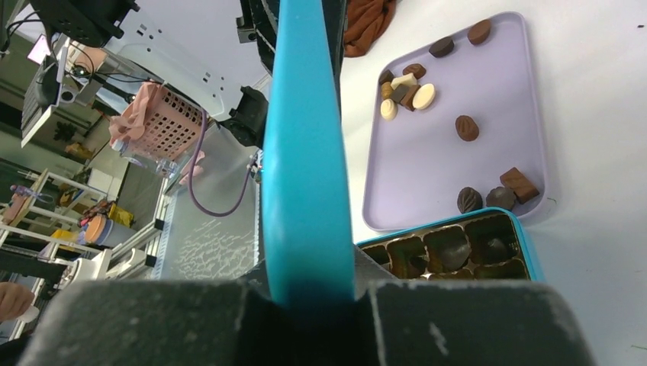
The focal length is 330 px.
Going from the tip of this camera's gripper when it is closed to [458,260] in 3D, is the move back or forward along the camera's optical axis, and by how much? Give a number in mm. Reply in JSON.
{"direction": "forward", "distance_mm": 189}

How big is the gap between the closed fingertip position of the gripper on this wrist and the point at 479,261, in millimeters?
231

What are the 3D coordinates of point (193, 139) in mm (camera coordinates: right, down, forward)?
(-395, -139, 1012)

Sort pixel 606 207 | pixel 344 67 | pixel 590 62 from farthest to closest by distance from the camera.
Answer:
pixel 344 67 → pixel 590 62 → pixel 606 207

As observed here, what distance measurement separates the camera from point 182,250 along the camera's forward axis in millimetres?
769

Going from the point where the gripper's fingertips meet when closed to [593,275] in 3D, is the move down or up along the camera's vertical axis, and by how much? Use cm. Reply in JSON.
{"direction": "down", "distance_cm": 6.1}

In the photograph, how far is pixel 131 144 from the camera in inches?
37.80

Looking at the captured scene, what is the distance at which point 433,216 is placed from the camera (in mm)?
398

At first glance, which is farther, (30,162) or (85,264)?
(30,162)

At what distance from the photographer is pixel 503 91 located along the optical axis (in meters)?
0.41

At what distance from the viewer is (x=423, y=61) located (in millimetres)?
525

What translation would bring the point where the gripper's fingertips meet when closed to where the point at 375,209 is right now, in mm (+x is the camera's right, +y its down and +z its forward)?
(76, 18, 311)

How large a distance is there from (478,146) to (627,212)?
0.15m

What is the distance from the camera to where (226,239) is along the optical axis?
0.67 metres

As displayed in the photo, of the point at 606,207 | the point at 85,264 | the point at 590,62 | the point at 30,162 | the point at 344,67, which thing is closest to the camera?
the point at 606,207

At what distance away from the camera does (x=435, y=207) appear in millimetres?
402

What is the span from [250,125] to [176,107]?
0.47 metres

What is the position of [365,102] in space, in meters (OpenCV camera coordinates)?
(0.077, -0.142, 0.575)

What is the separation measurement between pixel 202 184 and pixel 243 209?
242 mm

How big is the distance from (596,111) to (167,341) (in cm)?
43.1

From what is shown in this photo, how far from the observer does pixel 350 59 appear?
666 millimetres

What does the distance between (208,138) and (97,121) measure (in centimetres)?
498.8

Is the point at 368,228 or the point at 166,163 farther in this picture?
the point at 166,163

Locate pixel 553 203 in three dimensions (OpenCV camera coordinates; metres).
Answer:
(0.228, 0.019, 0.322)

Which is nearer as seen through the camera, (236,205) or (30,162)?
(236,205)

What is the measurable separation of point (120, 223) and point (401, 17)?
349.9cm

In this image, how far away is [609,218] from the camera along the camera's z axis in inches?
11.40
